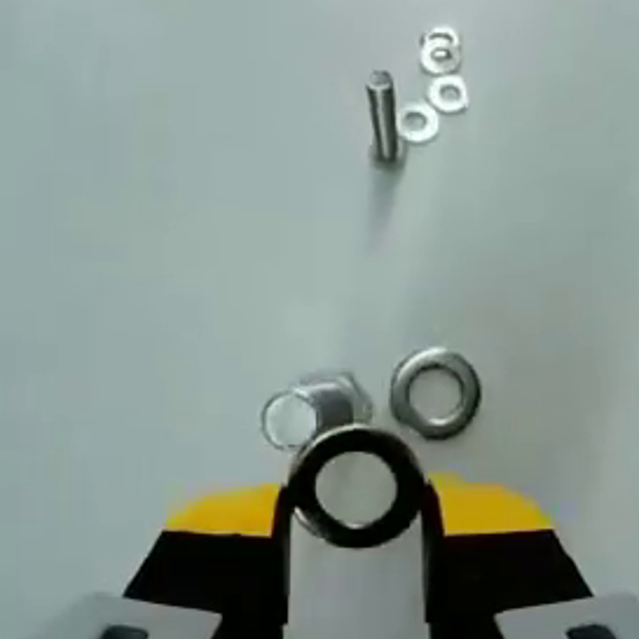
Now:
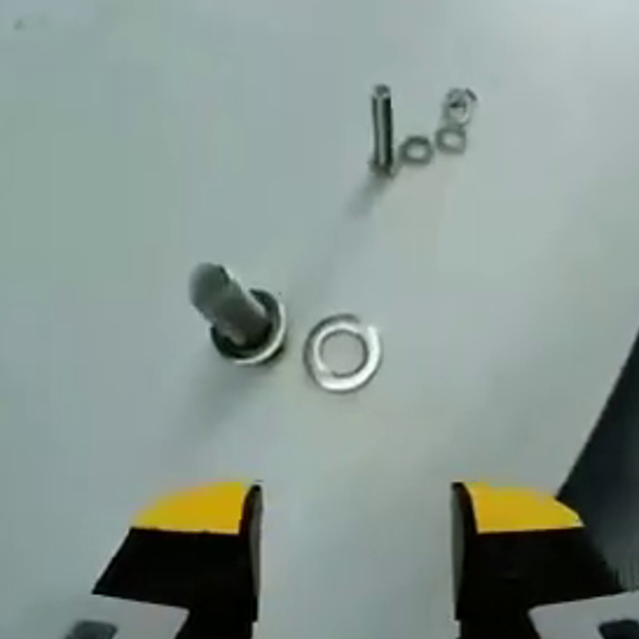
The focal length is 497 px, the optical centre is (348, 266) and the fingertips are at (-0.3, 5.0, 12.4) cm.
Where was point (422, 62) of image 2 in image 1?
[377, 20]
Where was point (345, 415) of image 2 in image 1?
[461, 457]
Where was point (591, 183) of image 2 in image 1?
[610, 97]
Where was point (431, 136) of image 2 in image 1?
[426, 103]
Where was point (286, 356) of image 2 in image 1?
[375, 418]
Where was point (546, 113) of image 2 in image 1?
[533, 31]
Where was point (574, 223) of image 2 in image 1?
[611, 149]
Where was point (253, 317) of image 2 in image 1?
[329, 399]
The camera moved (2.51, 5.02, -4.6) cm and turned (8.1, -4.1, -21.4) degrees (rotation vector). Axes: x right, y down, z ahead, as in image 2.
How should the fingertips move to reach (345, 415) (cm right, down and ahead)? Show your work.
Match in image 1: (461, 457)
Lens distortion: significant, but it mostly cancels in the depth
Corrected for the turn = (461, 457) rotated by (-8.1, 4.1, 21.4) degrees = (409, 583)
Shift in y = 583 - 415 = 168 px
Pixels from centre = 583 - 266 = 317 px
Depth = (focal length * move down - pixels from centre * move ahead) / shift = (497 * 5.02 - 317 * (-4.6)) / 168 = (2494.94 - (-1458.2)) / 168 = 3953.14 / 168 = 23.5 cm
Right of the camera: about -0.1 cm
Down from the camera: about 7.2 cm
From the fingertips = (right, down, depth) - fingertips = (-0.1, 7.2, 23.5) - (-0.3, 5.0, 12.4) = (0.2, 2.2, 11.1) cm
Would closing now pinch that exact spot? no
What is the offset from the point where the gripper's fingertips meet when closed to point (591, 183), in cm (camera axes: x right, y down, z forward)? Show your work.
Match in image 1: (610, 97)
Lens distortion: significant, but it mostly cancels in the depth
Corrected for the turn = (610, 97) rotated by (-8.1, 4.1, 21.4) degrees = (682, 279)
Shift in y = 279 - 183 = 96 px
Pixels from centre = 279 - 266 = 13 px
Depth = (focal length * move down - pixels from centre * move ahead) / shift = (497 * 5.02 - 13 * (-4.6)) / 96 = (2494.94 - (-59.8)) / 96 = 2554.74 / 96 = 26.6 cm
Right of the camera: about 14.4 cm
Down from the camera: about -4.9 cm
From the fingertips = (right, down, depth) - fingertips = (14.4, -4.9, 26.6) - (-0.3, 5.0, 12.4) = (14.7, -9.9, 14.2) cm
Would closing now pinch that exact spot? no
